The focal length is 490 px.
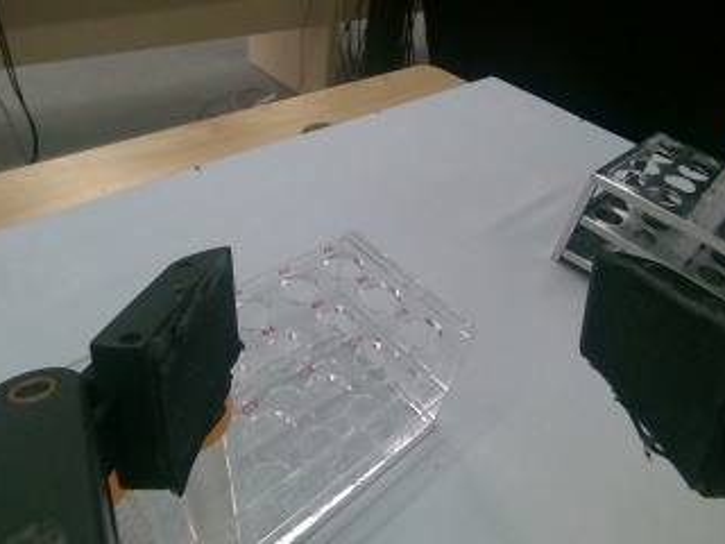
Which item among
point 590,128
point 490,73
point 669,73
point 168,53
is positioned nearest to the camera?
point 590,128

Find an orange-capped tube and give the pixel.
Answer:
(216, 427)

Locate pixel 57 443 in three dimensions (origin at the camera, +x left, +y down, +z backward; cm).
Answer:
(3.4, 1.9, -5.4)

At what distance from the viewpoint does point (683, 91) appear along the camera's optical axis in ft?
3.142

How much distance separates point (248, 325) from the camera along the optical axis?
0.191m

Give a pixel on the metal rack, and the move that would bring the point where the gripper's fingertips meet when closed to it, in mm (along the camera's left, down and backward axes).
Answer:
(694,214), offset (-181, -35, -170)

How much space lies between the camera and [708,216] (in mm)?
277

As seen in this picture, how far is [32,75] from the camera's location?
1.962 m

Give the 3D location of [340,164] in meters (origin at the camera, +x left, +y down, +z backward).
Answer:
(0.018, -0.091, -0.416)

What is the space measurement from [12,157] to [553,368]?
1724 mm

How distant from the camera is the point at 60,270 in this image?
29.2 centimetres

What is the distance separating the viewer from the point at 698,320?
2.80 inches

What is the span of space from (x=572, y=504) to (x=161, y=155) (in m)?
0.404

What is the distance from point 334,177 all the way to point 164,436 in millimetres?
346

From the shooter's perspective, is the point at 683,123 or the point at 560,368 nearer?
the point at 560,368

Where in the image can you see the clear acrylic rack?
(345, 363)

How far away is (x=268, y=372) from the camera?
0.580ft

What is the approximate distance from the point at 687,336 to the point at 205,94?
2187mm

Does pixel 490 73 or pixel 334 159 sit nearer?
pixel 334 159

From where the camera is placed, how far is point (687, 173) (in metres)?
0.318
